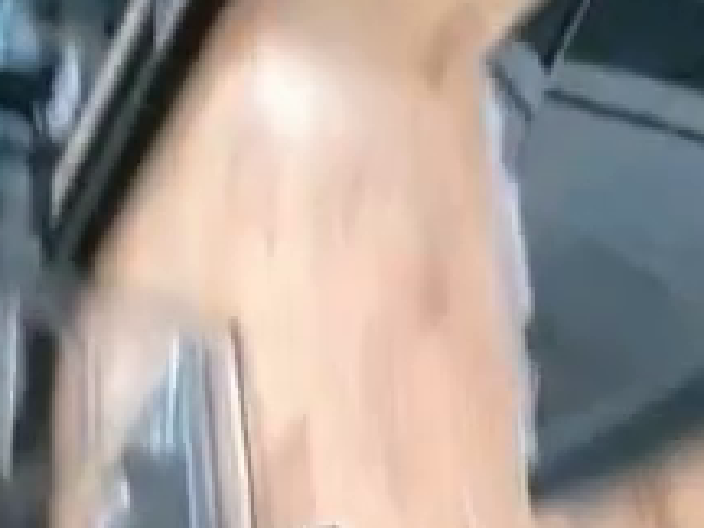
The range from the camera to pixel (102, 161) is 69.1 cm.
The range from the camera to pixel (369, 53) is 41.4 cm.
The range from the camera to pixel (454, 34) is 35.4 cm.
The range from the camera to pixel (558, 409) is 25.2 cm.
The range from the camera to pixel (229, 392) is 45.5 cm.
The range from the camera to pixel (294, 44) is 48.7 cm.
